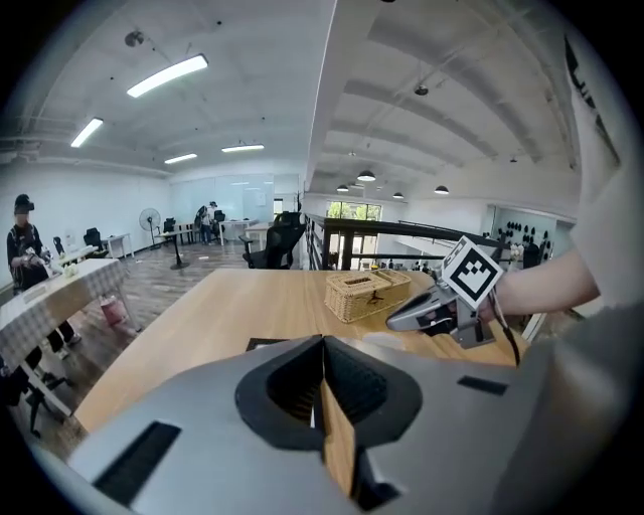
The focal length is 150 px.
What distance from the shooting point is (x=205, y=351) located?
0.887 ft

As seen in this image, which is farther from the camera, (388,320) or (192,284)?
(192,284)

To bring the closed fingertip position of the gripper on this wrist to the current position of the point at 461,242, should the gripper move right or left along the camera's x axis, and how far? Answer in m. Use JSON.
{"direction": "right", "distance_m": 0.220}

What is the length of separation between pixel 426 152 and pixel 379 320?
21.546 feet

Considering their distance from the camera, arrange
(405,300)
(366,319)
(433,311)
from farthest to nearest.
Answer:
1. (405,300)
2. (366,319)
3. (433,311)

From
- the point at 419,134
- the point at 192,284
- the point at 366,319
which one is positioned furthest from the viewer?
the point at 419,134

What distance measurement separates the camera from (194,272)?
8.166ft

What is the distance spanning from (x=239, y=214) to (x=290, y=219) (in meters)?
4.709

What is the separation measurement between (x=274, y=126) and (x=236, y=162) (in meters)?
2.016

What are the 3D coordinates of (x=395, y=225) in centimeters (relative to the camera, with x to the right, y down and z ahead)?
(54.3, -24.4, 104.1)

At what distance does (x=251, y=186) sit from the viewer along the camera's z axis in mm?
5007

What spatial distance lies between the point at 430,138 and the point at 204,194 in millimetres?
8187

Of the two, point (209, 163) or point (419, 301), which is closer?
point (419, 301)

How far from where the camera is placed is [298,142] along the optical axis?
14.510 ft

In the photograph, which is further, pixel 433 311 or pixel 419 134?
pixel 419 134

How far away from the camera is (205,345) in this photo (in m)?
0.286

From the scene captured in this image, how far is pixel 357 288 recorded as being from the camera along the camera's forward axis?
1.412ft

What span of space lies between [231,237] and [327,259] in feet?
18.145

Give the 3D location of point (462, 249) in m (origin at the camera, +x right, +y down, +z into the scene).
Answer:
(0.204, -0.013, 0.175)

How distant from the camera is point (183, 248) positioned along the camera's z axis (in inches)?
161.20

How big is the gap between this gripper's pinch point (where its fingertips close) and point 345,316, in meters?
0.327

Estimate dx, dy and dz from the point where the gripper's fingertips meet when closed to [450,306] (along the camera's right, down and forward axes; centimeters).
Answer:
(17.5, 1.5, 6.4)

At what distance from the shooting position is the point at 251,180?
494.6 centimetres

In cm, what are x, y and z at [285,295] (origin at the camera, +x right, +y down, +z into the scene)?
(-13.9, 13.8, 55.3)

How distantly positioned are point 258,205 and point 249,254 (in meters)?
4.203

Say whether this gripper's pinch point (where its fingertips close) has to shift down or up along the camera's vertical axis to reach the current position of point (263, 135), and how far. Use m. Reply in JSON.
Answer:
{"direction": "up", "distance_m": 4.094}

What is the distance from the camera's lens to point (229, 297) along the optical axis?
1.655 ft
